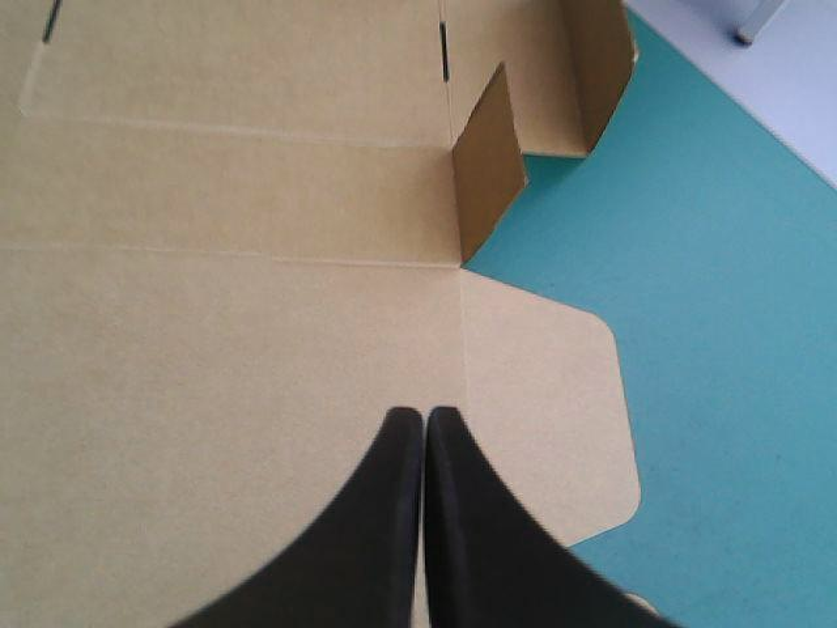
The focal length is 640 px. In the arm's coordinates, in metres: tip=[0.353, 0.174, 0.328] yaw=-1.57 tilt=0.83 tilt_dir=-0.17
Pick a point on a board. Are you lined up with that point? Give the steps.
Board: pixel (198, 329)
Going straight down, the gripper lands at: (327, 544)
Error right in the picture ≈ -0.081 m
Error up in the picture ≈ 0.111 m
Picture right, in the arm's axes = (cos(yaw), sin(yaw)) = (cos(-1.57), sin(-1.57)) = (0.001, -1.000)
Picture up, in the arm's axes = (-sin(yaw), cos(yaw)) = (1.000, 0.001)
Move = error right * picture right + error up * picture up = -0.081 * (0.001, -1.000) + 0.111 * (1.000, 0.001) = (0.111, 0.081) m
Target = tip + move = (0.353, 0.174) + (0.111, 0.081) = (0.464, 0.255) m
Distance to move = sqrt(0.111^2 + 0.081^2) = 0.137 m
Lined up (within 0.02 m)? 0.137 >= 0.02, so no
